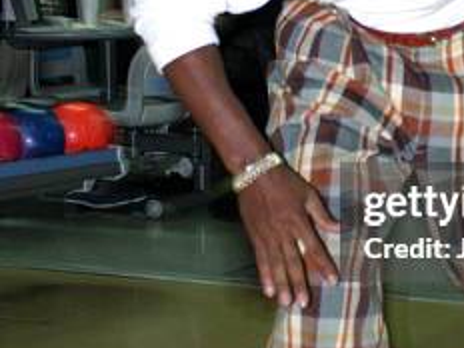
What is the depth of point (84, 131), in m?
3.510
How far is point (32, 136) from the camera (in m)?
3.359
